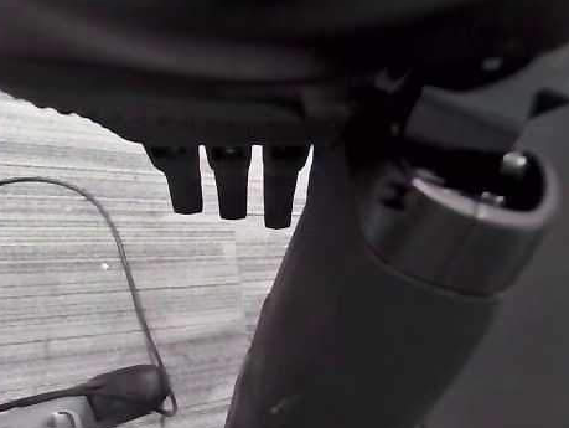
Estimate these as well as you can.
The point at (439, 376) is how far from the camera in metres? Around 0.063 metres.
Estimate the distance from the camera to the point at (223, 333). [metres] Around 0.617 metres.
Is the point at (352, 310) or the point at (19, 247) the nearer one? The point at (352, 310).
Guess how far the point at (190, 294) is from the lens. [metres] Around 0.619 metres.
